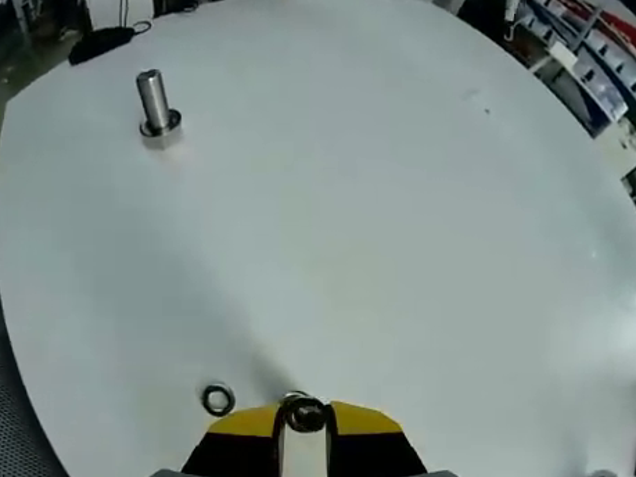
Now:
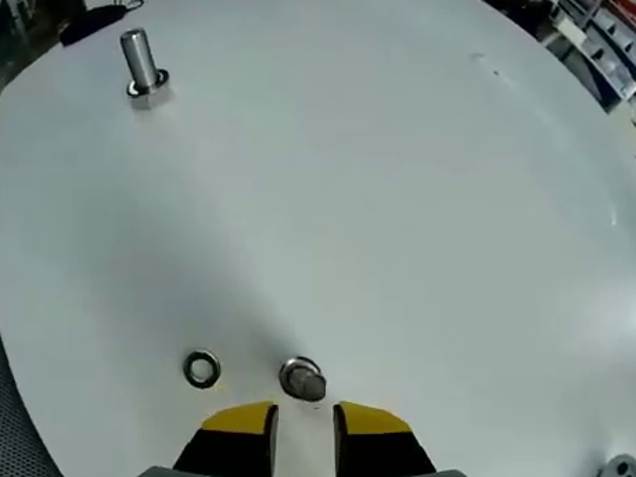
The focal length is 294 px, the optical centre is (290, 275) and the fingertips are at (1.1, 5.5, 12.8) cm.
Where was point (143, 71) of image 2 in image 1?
[157, 113]
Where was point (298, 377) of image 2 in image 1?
[300, 412]
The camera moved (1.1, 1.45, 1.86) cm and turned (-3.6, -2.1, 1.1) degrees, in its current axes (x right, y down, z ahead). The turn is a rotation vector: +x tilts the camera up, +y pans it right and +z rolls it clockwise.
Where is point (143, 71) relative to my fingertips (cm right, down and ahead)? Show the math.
In image 1: (157, 113)
Lens distortion: too large to triangulate
Depth: about 15.5 cm
Right of the camera: about -10.7 cm
Down from the camera: about -14.8 cm
Offset = (right, down, depth) - fingertips = (-10.7, -14.8, 15.5) - (1.1, 5.5, 12.8) = (-11.8, -20.3, 2.7) cm
Between the fingers? no
